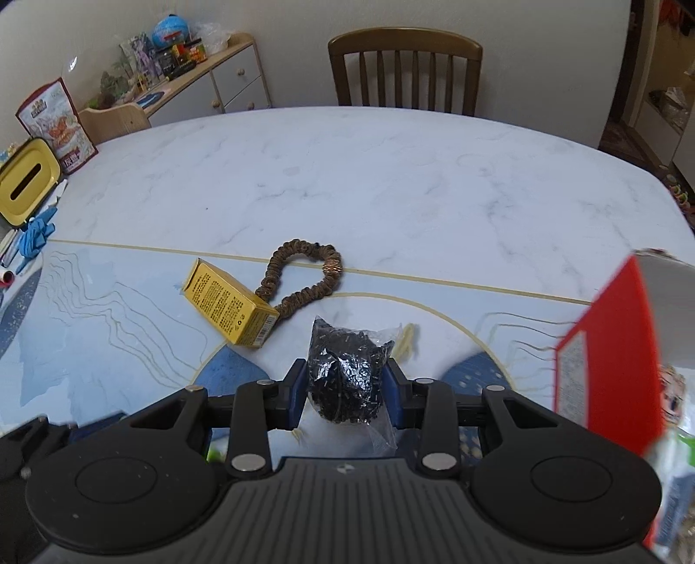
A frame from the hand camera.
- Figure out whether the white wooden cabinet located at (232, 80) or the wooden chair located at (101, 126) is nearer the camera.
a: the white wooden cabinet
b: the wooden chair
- b
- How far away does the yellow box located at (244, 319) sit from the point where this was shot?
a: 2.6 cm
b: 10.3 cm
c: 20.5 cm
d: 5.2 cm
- c
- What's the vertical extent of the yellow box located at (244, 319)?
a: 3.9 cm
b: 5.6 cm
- a
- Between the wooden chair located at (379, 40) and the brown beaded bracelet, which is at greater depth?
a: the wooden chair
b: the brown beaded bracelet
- a
